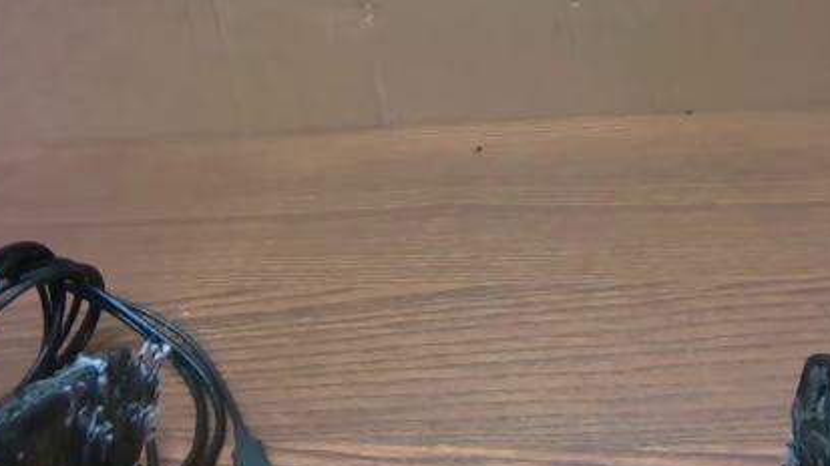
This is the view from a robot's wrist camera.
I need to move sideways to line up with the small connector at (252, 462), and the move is 10.7 cm to the left.
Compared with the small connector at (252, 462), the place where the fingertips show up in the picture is higher.
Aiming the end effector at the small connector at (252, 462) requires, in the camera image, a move down.
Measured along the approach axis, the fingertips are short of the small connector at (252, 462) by 14.0 cm.
